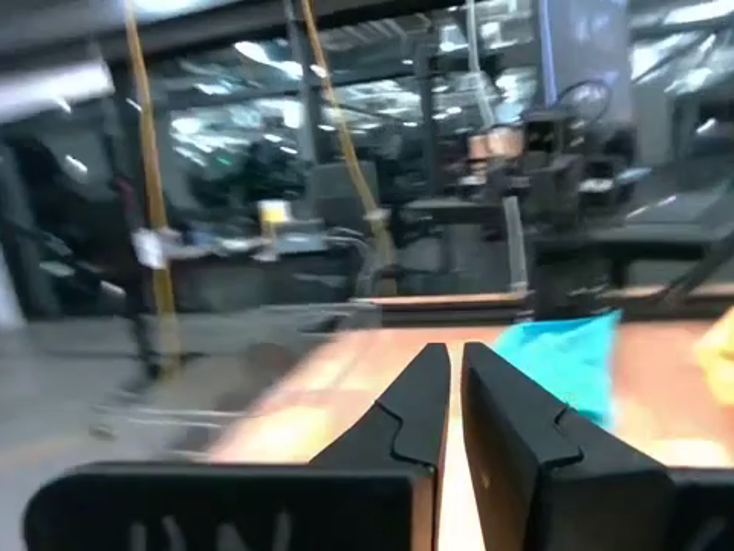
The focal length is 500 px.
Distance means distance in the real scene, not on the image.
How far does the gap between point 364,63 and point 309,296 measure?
4.576ft

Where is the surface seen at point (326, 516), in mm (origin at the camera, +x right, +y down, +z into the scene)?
(-3, 17, 36)

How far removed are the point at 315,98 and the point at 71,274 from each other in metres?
2.025

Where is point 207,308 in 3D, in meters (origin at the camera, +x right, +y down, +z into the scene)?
(-1.006, 0.210, 3.243)

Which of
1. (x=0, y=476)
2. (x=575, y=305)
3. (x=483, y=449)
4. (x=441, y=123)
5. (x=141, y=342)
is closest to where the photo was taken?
(x=483, y=449)

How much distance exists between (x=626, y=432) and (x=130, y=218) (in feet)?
10.839

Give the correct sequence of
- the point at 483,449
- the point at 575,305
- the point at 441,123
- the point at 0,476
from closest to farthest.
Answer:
1. the point at 483,449
2. the point at 575,305
3. the point at 0,476
4. the point at 441,123

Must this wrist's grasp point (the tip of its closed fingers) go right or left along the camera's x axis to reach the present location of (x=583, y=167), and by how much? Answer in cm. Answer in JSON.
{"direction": "right", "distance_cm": 21.6}

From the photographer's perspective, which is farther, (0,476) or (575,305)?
(0,476)

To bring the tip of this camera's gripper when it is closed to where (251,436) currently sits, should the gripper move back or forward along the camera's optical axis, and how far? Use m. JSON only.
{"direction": "forward", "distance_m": 0.399}

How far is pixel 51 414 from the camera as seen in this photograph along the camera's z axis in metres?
2.661

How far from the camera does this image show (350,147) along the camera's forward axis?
3.021 metres

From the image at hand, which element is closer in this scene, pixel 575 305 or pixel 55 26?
pixel 575 305

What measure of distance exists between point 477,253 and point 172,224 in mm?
2021

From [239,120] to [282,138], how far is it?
11.52 inches

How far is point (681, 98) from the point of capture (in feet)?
7.330

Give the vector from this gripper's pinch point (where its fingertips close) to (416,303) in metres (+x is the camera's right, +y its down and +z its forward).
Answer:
(0.070, 0.030, 0.773)

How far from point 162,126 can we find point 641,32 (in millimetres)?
2785

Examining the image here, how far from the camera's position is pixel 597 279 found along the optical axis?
728 mm

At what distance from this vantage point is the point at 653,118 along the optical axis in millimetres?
2282

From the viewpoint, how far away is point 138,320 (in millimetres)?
3374

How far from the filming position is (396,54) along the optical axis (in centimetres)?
282.3

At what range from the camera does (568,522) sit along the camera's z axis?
0.159 feet

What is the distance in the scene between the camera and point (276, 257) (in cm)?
299.0

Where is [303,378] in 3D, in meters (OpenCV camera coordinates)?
(-0.078, 0.129, 0.629)

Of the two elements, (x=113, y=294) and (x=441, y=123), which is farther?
(x=113, y=294)

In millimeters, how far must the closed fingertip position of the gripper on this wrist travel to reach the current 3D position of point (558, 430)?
45
